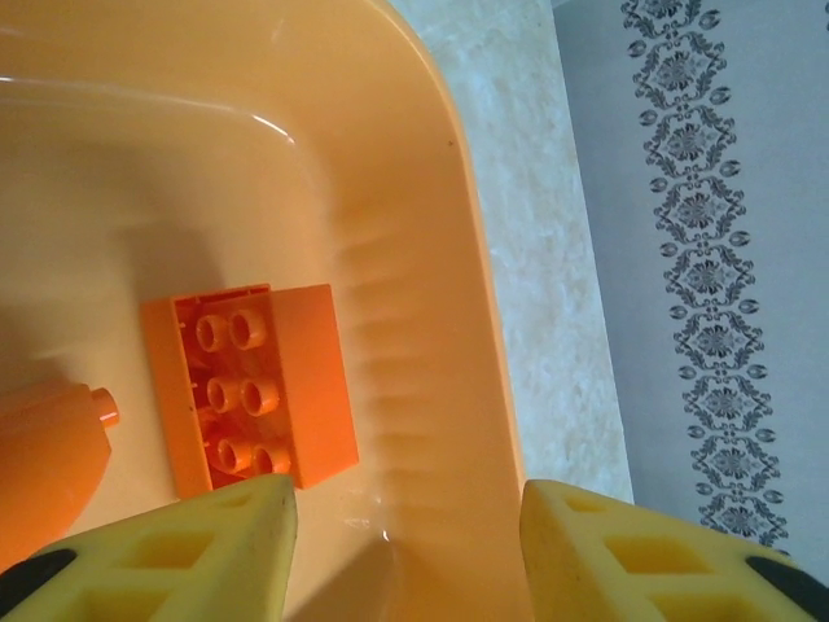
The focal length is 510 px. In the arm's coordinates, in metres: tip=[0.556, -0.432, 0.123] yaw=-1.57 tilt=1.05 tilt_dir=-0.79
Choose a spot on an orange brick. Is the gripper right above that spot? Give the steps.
Orange brick: pixel (246, 389)
Spot straight below the gripper: (209, 474)
Offset right in the image ≈ -0.001 m
Offset up in the image ≈ 0.022 m
Image right, in the arm's axes = (cos(yaw), sin(yaw)) = (cos(-1.57), sin(-1.57)) = (0.001, -1.000)
Image up, in the arm's axes = (-sin(yaw), cos(yaw)) = (1.000, 0.001)
Move = offset right × image right + offset up × image up = -0.001 × (0.001, -1.000) + 0.022 × (1.000, 0.001) = (0.022, 0.001) m
Goal = tip + move = (0.556, -0.432) + (0.022, 0.001) = (0.578, -0.431) m
Length of the move = √(0.022² + 0.001²) = 0.022 m
Lined up (within 0.02 m)? 0.022 ≥ 0.02, so no
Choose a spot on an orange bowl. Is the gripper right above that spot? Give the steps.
Orange bowl: pixel (447, 246)
Spot straight below the gripper: (209, 474)
Offset right in the image ≈ 0.065 m
Offset up in the image ≈ 0.075 m
Image right, in the arm's axes = (cos(yaw), sin(yaw)) = (cos(-1.57), sin(-1.57)) = (0.001, -1.000)
Image up, in the arm's axes = (-sin(yaw), cos(yaw)) = (1.000, 0.001)
Move = offset right × image right + offset up × image up = 0.065 × (0.001, -1.000) + 0.075 × (1.000, 0.001) = (0.075, -0.065) m
Goal = tip + move = (0.556, -0.432) + (0.075, -0.065) = (0.631, -0.497) m
Length of the move = √(0.075² + (-0.065)²) = 0.099 m
Lined up (within 0.02 m)? 0.099 ≥ 0.02, so no
